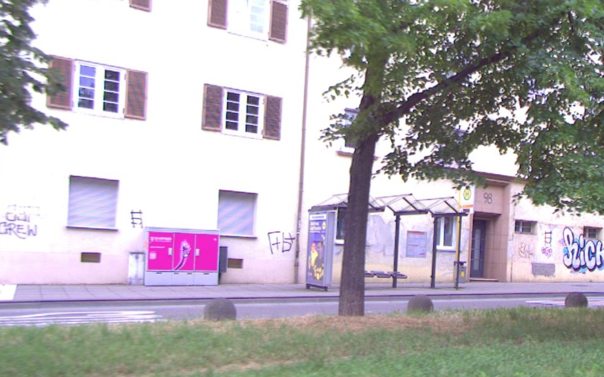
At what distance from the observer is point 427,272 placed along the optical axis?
19218mm

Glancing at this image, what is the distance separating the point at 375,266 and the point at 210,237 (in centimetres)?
600

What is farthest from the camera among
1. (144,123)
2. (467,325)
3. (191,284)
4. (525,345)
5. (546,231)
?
(546,231)

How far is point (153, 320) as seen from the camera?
6.39 meters

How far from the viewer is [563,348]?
5618 mm

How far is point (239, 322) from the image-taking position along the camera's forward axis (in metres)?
6.52

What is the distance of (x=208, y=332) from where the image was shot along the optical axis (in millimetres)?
6102

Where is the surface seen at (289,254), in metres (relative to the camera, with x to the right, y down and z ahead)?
(-0.38, 2.05, 19.28)

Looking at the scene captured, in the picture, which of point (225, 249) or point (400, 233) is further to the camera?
point (400, 233)

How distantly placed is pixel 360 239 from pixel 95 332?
14.0 ft

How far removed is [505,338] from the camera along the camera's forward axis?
5.91 metres

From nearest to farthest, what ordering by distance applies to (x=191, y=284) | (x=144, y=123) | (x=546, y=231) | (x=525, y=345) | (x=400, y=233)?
(x=525, y=345)
(x=191, y=284)
(x=144, y=123)
(x=400, y=233)
(x=546, y=231)

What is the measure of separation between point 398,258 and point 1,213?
1204 centimetres

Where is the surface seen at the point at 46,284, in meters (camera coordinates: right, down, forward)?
(-5.80, 2.16, 14.44)

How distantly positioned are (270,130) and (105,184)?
507 centimetres

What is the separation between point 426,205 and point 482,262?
716cm

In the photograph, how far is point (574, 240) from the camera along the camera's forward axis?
24417 mm

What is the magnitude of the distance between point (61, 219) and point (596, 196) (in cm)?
1441

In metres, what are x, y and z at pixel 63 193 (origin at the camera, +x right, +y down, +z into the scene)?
(-6.28, 0.19, 16.96)

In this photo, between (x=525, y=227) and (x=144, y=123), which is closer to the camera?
(x=144, y=123)

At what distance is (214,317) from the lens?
736 cm

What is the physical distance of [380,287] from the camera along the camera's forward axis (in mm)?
16496

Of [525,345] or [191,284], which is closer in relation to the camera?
[525,345]
